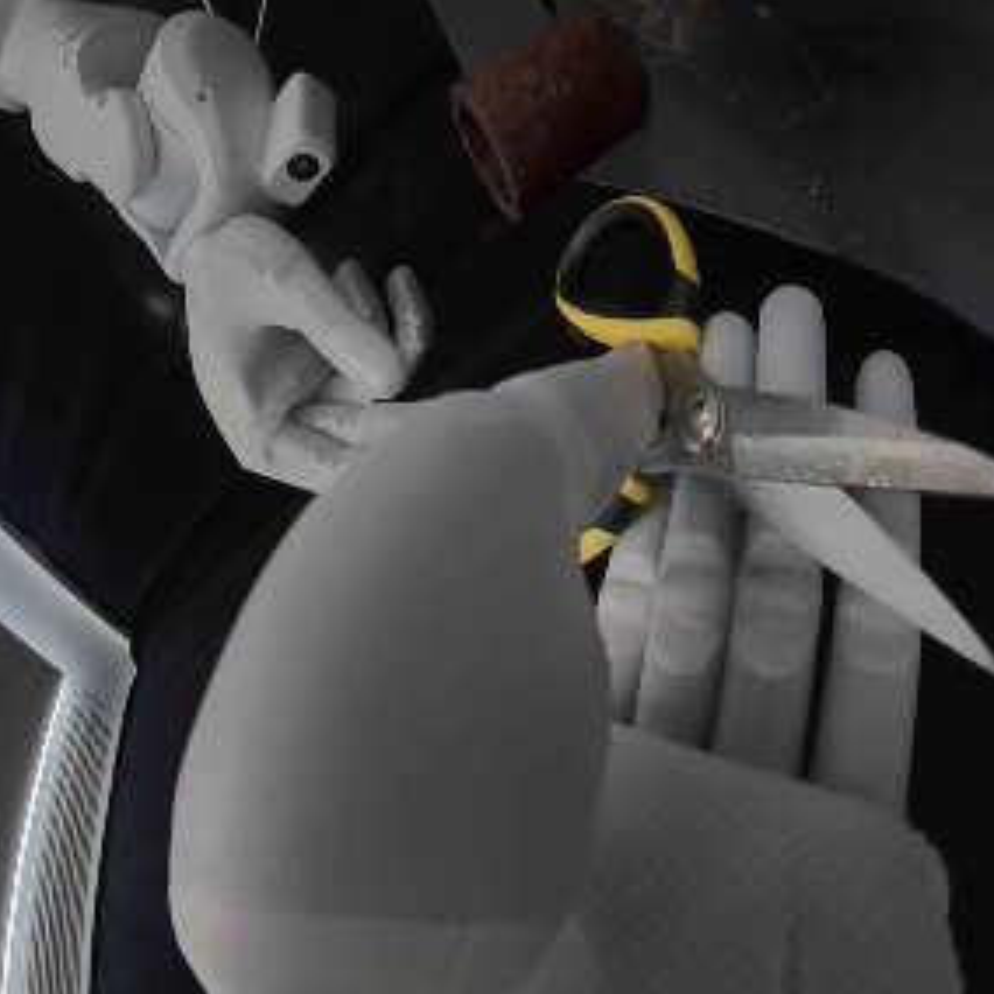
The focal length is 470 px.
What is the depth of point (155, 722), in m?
0.933
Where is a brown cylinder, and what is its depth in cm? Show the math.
Position in the image: (537, 117)
Endpoints: (511, 50), (593, 160)
Span in the image = √((593 - 511)² + (160 - 50)²) = 137 px
Actual span ≈ 7.5 cm
Distance from the camera = focal length · actual span / span in the image = 470 · 7.5 / 137 = 25.7 cm
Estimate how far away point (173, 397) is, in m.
1.017
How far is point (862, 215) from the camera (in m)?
0.171
